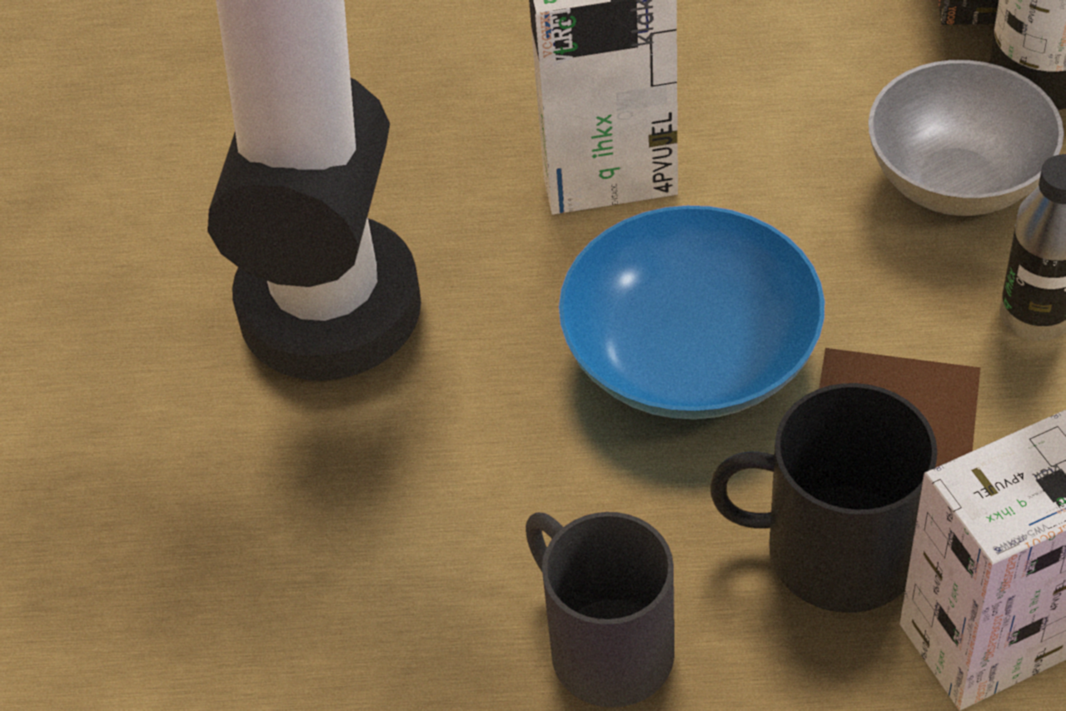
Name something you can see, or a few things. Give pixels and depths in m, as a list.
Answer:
- mug (844,469): 1.231 m

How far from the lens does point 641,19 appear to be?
4.180 ft

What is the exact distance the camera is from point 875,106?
4.525ft

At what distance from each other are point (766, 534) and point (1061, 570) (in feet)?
0.703

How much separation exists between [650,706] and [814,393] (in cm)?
20.6

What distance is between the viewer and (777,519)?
3.847ft

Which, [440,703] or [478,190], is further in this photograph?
[478,190]

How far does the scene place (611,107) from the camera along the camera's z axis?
1332mm

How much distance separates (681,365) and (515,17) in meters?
0.365

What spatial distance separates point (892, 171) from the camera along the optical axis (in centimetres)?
134.3

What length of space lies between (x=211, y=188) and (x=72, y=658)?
0.387m

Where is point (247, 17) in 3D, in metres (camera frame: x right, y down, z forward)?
(-0.158, -0.187, 1.105)

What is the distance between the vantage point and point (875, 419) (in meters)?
1.183

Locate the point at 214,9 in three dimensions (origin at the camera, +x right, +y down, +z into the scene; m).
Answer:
(-0.249, -0.271, 1.561)

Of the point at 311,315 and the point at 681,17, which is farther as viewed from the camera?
the point at 681,17

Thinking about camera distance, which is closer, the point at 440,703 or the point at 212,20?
the point at 440,703

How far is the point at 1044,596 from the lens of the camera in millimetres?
1084

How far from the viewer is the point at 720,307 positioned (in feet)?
4.393
